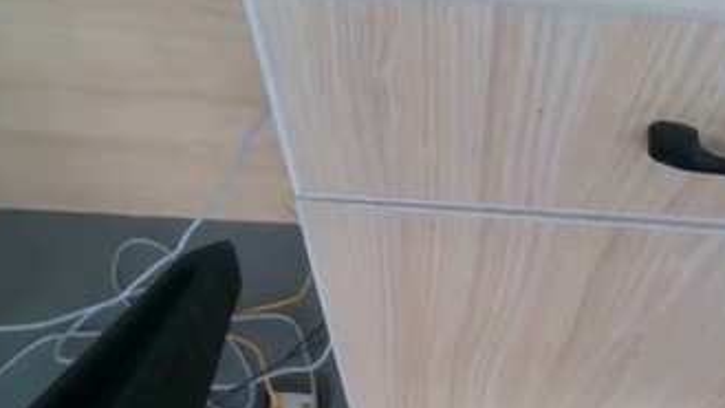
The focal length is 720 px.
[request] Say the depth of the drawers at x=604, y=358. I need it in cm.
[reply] 45.8 cm
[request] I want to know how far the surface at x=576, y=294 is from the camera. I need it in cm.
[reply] 39.1 cm
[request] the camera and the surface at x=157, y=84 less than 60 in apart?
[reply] yes
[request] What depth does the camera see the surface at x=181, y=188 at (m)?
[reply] 1.060 m
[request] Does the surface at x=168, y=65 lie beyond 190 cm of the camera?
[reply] no
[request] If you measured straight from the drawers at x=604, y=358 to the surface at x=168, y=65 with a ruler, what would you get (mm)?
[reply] 611 mm
